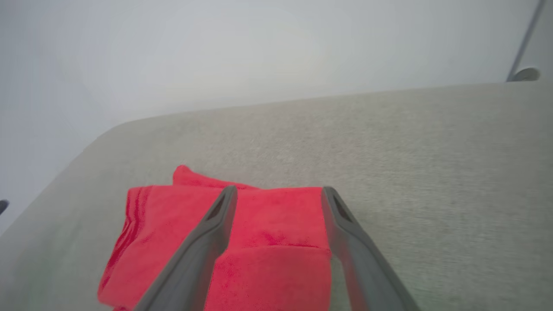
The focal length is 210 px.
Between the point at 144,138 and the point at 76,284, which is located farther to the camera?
the point at 144,138

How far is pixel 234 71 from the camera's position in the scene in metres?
0.551

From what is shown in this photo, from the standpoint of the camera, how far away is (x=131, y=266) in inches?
6.58

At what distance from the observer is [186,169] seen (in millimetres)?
260

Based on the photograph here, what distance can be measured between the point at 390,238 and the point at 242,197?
0.430ft

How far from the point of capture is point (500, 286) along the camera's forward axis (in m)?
0.128

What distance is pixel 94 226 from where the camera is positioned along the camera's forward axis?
28.8cm

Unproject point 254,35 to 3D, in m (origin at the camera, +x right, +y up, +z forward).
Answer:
(-0.045, 0.267, 0.468)

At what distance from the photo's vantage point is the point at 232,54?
51.7cm

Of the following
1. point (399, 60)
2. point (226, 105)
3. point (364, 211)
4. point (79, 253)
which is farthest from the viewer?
point (226, 105)

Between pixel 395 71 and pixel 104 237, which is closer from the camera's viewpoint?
pixel 104 237

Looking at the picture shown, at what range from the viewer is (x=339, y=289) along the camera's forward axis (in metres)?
0.150

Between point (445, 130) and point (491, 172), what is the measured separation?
6.5 centimetres

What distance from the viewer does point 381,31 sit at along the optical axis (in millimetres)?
394

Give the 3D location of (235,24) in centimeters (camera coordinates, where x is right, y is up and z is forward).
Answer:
(-8.7, 28.8, 46.3)

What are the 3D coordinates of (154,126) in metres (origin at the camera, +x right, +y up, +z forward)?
(-0.275, 0.065, 0.481)

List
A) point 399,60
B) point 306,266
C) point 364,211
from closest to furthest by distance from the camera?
point 306,266 < point 364,211 < point 399,60

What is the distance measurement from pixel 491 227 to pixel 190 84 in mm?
673

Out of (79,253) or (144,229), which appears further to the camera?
(79,253)

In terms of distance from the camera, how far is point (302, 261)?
14.1 cm

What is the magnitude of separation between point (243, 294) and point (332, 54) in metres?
0.461

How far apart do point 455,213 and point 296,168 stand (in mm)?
149

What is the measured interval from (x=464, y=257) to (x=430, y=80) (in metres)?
0.409
